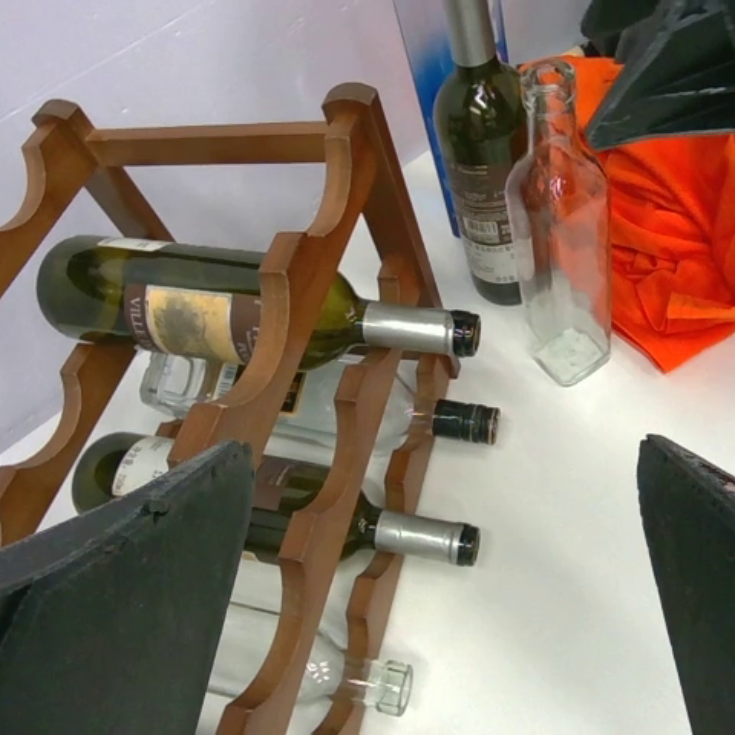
forward distance from the fingertips along the gripper's axis to the wine bottle at (123, 460)	7 inches
the wine rack at (77, 153) distance from fingertips	16 inches
the wine bottle at (123, 460) lateral position vs fingertips	9 inches left
